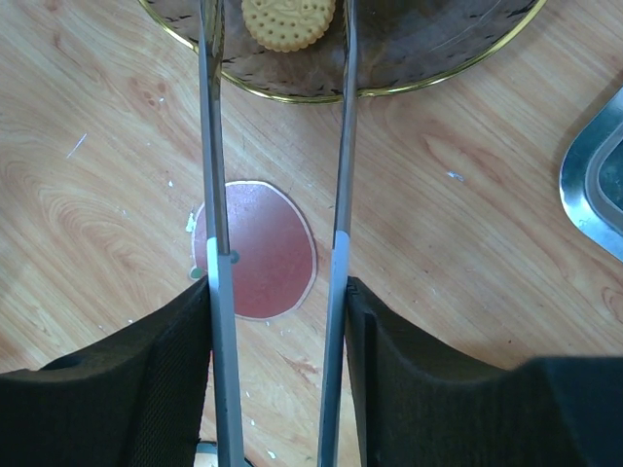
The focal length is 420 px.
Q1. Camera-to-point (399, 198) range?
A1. Close to 23.6 centimeters.

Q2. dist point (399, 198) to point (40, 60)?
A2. Approximately 24.4 centimeters.

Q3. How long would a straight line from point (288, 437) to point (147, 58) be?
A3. 25.9 centimeters

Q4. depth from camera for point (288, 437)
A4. Looks like 28.1 centimeters.

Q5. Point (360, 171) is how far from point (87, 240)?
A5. About 19.1 centimeters apart.

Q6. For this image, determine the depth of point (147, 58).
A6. I'd estimate 24.8 centimeters.

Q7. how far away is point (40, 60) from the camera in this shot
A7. The camera is 26.3 centimeters from point (40, 60).

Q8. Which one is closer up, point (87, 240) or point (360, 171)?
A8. Point (360, 171).

